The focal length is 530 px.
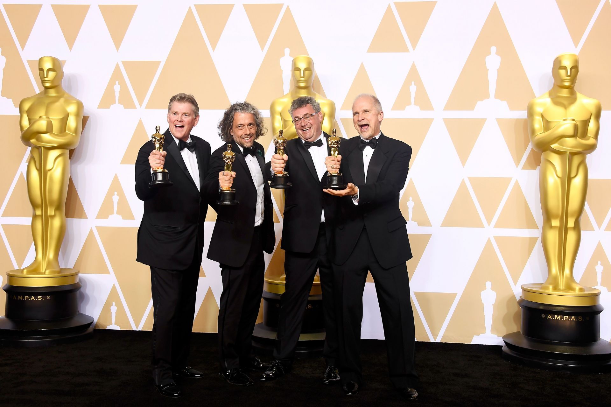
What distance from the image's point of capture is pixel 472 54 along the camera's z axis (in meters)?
4.65

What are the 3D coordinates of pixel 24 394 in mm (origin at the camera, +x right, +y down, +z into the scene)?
(-1645, 1116, 3078)

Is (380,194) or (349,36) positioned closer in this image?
(380,194)

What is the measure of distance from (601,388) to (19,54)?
18.3 feet

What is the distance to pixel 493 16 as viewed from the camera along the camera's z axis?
462 cm

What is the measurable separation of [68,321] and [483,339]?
355cm

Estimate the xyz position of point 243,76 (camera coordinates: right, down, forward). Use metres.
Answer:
(-0.58, -1.18, 4.90)

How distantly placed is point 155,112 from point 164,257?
2.31m

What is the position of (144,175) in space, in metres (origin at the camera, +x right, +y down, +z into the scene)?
(-0.92, -0.16, 3.00)

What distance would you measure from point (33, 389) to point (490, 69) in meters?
4.25

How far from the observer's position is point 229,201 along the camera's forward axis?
292 cm

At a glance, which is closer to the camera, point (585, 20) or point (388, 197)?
point (388, 197)

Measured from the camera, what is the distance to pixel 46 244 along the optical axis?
15.0 ft

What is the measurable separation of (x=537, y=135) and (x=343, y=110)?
1.65m

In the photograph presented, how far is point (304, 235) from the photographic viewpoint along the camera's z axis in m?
3.30

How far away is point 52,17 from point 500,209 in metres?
4.55

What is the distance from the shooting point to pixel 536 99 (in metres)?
4.18

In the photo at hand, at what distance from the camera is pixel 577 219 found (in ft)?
13.4

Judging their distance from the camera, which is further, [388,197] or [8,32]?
[8,32]

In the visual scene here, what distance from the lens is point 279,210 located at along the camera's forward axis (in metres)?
4.80

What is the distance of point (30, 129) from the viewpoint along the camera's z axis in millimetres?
4395
